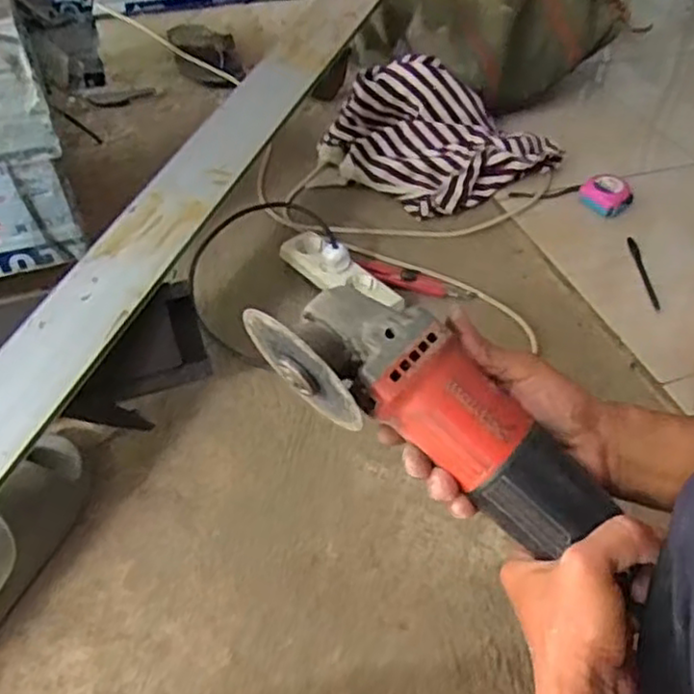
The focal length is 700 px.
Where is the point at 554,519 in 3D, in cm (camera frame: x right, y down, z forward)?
(11.8, 9.8, 38.8)

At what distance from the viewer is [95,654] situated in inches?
24.45

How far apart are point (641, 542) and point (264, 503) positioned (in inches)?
17.17

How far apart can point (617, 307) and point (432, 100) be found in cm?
44.9

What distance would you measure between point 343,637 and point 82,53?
67.0 centimetres

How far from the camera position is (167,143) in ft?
4.004

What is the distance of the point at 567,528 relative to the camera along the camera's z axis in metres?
0.386

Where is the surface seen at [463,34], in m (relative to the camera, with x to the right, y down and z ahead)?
(0.195, -0.520, 1.175)

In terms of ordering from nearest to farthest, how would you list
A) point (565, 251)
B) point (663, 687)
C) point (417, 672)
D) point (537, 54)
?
point (663, 687) < point (417, 672) < point (565, 251) < point (537, 54)

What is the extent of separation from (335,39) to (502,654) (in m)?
0.794

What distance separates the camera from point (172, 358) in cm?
72.7

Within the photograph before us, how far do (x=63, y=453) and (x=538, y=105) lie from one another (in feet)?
3.444

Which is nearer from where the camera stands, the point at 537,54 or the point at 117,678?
the point at 117,678

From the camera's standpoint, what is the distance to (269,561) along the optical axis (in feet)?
2.213

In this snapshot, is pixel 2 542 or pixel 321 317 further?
pixel 2 542

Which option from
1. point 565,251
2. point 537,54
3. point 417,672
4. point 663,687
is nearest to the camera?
point 663,687

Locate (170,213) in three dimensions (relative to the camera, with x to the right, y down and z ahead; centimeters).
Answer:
(-18.5, -14.0, 75.4)

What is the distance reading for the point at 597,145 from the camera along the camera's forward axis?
51.02 inches

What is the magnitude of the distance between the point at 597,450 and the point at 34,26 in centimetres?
68.9

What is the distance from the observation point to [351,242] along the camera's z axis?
1.015 metres

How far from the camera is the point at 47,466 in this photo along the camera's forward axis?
28.55 inches

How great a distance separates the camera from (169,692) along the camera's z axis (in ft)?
1.949
